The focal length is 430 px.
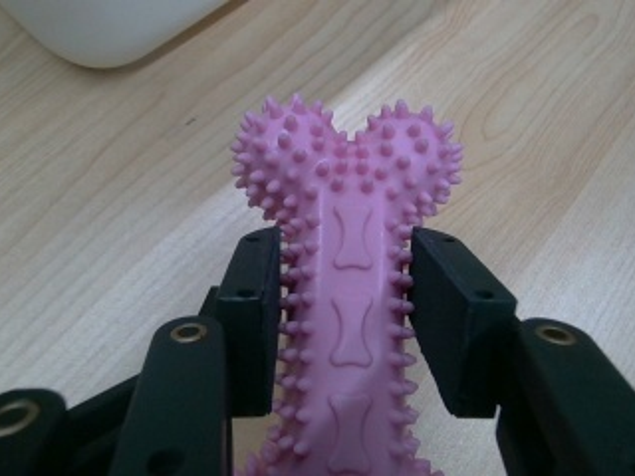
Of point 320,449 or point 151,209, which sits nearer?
point 320,449

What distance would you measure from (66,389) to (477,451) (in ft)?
0.491

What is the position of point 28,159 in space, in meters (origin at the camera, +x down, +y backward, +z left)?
(-0.035, -0.186, 0.128)

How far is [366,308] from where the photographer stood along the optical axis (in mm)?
81

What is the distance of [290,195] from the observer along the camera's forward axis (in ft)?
0.290

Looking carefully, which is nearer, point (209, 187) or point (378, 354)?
point (378, 354)

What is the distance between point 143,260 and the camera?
0.172 meters

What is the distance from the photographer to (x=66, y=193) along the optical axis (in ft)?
0.594

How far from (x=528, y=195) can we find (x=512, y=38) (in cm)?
9.0

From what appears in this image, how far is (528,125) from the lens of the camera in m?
0.203

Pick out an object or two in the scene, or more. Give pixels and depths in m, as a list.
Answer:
- pink spiky bone toy (344, 227): 0.086 m

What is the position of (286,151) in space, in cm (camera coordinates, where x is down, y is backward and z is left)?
(-1.7, -8.6, 0.6)

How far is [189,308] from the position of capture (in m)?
0.166

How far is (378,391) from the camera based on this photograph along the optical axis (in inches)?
2.98

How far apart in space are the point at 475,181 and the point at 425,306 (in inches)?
4.77

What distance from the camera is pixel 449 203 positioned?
0.187 meters

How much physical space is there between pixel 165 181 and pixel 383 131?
125mm

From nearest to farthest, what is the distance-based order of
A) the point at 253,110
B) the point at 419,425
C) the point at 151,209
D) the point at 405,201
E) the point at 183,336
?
the point at 183,336 → the point at 405,201 → the point at 419,425 → the point at 151,209 → the point at 253,110
